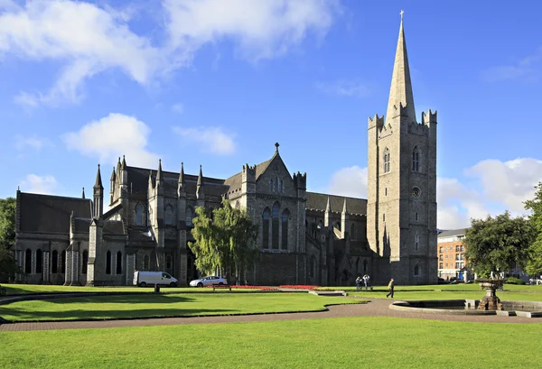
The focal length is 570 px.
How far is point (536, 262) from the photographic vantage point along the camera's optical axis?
55.9 m

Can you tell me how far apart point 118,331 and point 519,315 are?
61.9 feet

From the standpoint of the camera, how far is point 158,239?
7206 cm

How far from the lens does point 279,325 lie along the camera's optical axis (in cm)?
2169

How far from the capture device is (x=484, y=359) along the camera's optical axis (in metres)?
14.1

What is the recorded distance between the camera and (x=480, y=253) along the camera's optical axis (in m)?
77.8

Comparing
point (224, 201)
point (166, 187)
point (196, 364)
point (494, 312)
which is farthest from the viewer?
point (166, 187)

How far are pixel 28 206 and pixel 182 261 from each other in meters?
20.7

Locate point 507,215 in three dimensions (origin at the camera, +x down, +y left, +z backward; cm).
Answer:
(421, -3237, -7781)

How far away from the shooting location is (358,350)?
15.2 metres

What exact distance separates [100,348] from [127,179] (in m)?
65.0

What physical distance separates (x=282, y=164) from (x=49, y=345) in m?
64.2

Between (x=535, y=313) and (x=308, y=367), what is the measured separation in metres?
17.8

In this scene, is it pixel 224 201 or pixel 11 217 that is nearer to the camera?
pixel 224 201

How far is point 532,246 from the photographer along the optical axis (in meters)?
56.6

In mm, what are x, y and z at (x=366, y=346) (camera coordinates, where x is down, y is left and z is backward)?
(4546, -2665, -15875)

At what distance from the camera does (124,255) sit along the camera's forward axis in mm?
69438

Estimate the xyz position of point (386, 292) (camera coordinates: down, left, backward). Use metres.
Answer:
(10.30, -10.95, -53.97)

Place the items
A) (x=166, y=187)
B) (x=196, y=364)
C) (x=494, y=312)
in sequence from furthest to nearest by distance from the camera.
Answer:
(x=166, y=187) → (x=494, y=312) → (x=196, y=364)

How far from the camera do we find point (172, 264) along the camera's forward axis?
7312cm

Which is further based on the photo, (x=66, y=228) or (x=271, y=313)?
(x=66, y=228)

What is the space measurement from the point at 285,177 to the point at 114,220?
2362 centimetres

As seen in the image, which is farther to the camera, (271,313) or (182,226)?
(182,226)
